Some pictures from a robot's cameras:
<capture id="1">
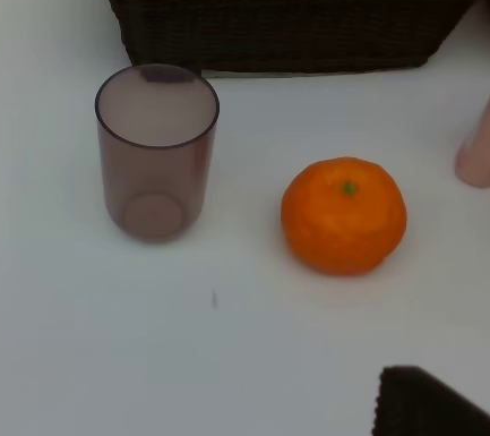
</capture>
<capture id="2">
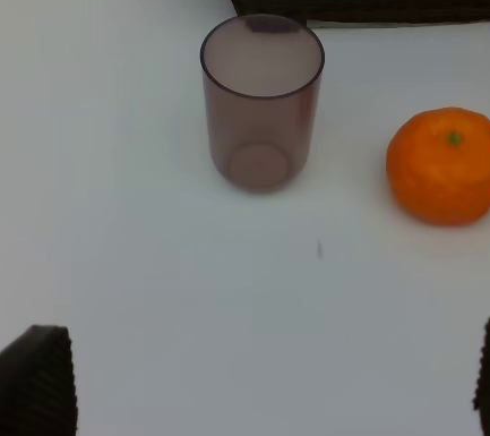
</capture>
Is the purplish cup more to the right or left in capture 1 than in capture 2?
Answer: left
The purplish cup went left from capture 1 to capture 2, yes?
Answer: no
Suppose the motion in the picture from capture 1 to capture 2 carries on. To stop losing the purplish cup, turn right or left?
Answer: right
